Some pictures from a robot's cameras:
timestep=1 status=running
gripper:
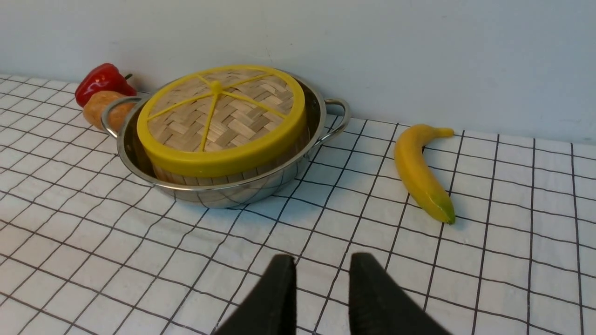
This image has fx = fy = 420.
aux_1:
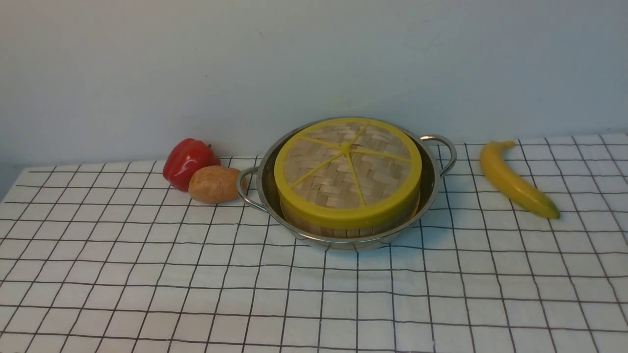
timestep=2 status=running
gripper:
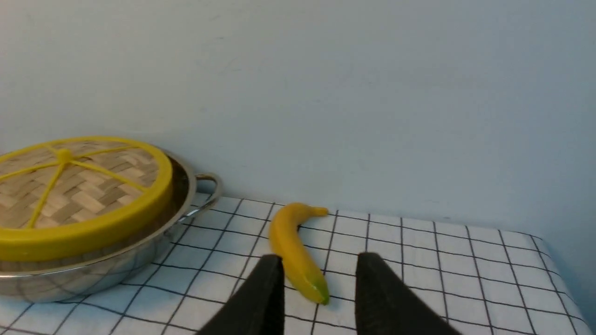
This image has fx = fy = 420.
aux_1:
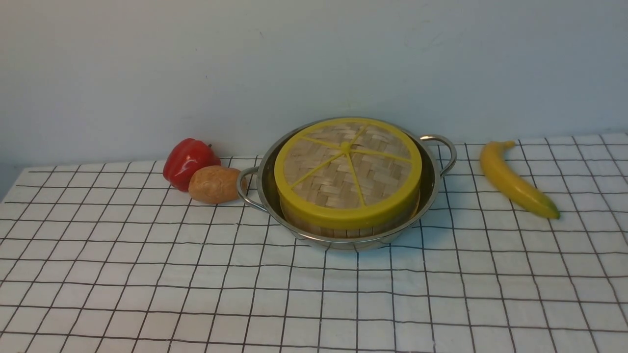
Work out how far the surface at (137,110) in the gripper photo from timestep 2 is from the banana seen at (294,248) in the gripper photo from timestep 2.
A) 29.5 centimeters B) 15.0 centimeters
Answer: A) 29.5 centimeters
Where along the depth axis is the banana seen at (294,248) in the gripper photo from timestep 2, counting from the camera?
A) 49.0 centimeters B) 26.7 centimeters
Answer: A) 49.0 centimeters
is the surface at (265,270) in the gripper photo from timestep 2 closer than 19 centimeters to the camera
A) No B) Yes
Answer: B) Yes
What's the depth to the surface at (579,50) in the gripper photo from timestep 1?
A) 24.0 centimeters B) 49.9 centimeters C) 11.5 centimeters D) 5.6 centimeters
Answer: B) 49.9 centimeters
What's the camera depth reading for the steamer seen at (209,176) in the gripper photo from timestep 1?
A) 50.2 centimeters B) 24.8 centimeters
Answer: A) 50.2 centimeters
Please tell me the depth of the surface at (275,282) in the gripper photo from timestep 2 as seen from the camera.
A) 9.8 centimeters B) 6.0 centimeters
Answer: A) 9.8 centimeters
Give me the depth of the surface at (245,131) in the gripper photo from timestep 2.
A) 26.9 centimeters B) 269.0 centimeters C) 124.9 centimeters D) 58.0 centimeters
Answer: D) 58.0 centimeters
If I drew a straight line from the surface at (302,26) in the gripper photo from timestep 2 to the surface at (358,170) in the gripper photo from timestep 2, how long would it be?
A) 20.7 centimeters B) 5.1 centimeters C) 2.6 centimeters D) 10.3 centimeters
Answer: A) 20.7 centimeters
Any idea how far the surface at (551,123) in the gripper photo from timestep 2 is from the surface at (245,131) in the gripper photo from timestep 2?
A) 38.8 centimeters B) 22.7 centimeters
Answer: A) 38.8 centimeters
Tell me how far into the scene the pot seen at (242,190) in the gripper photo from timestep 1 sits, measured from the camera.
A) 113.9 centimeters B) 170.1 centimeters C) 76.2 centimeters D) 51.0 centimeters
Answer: D) 51.0 centimeters
